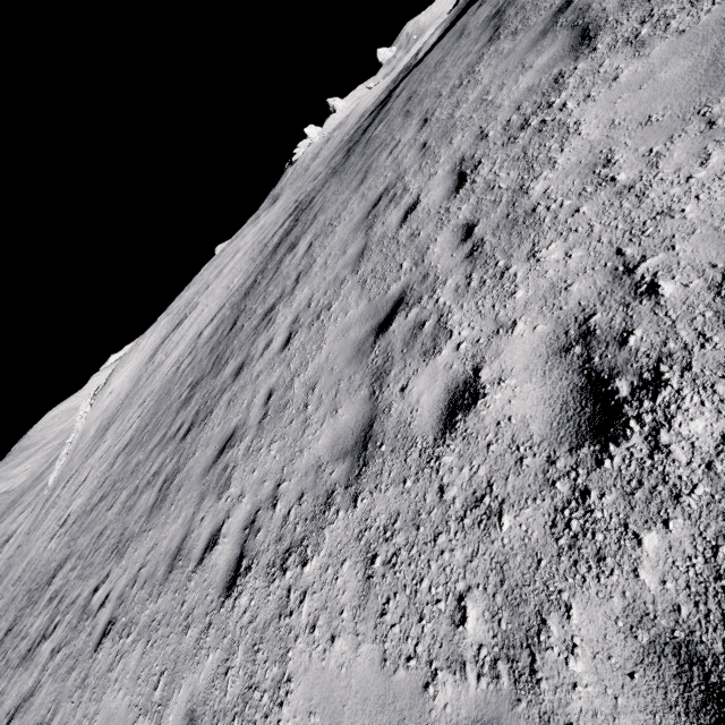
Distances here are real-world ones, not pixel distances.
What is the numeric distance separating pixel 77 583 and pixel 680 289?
13.0 m

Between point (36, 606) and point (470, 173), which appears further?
point (36, 606)

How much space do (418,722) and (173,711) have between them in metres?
3.13

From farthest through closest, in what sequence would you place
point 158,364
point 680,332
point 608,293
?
point 158,364 → point 608,293 → point 680,332

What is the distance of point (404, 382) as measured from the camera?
12.2 ft

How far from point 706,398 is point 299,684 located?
3.30m

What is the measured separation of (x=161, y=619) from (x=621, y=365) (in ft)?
20.1

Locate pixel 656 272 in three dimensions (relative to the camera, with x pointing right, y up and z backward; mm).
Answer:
(1939, 594, -2391)

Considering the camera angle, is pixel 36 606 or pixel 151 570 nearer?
pixel 151 570

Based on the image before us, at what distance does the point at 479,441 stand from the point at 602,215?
83.1 inches

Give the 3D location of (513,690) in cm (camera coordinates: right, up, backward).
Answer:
(75, -164, -181)

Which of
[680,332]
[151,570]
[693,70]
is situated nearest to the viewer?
[680,332]

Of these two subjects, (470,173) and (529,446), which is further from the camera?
(470,173)

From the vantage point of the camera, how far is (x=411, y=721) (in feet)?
6.78

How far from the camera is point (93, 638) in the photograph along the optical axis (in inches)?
251

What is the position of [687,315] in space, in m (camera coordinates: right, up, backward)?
(1.90, 0.28, -2.12)

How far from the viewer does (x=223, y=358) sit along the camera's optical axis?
10.6 metres

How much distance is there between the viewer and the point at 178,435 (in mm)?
9656

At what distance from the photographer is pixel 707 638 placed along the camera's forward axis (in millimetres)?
1455

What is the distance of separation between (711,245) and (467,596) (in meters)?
2.62

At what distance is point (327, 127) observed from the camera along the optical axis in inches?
2478

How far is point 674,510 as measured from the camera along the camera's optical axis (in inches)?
68.0

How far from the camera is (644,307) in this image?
2330 mm
